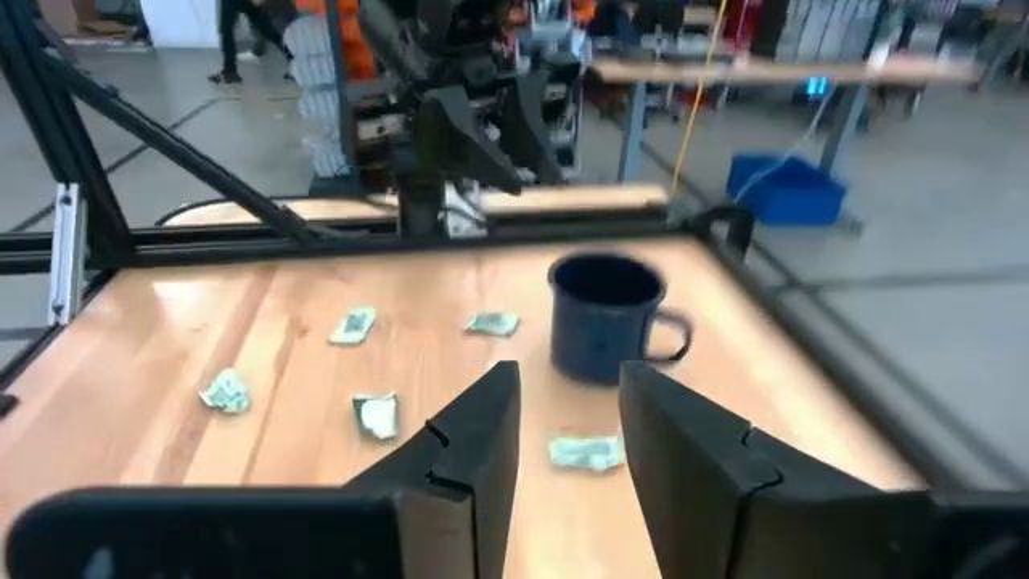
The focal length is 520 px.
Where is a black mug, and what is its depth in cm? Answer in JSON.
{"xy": [608, 290], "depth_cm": 49.4}
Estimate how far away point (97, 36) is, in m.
4.768
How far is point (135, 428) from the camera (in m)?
0.407
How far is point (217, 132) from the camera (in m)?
3.350
